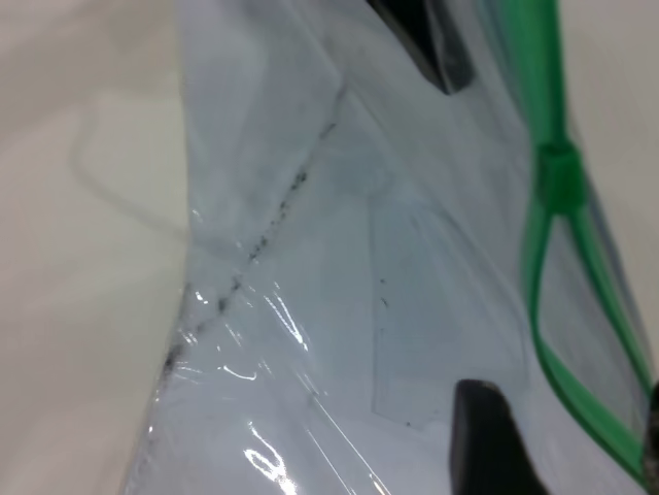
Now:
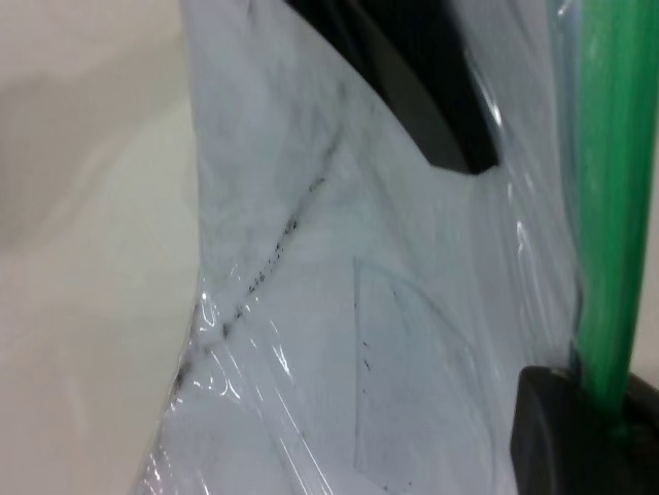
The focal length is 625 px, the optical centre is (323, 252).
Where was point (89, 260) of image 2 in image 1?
out of view
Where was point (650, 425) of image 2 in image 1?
on the gripper
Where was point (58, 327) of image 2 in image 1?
out of view
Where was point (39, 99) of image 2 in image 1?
out of view
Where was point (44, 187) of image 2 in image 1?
out of view
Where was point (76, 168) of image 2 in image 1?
out of view
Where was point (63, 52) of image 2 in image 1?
out of view
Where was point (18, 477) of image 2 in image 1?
out of view
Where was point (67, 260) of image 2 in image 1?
out of view
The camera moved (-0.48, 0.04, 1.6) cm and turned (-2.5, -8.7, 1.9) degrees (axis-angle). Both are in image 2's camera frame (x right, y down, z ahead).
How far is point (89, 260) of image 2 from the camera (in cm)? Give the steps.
In image 1: out of view, so can't triangulate
Depth by eye ≈ 35.1 cm
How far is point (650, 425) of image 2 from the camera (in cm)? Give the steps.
In image 1: it moves with the camera, so can't triangulate
Depth by eye ≈ 10.4 cm
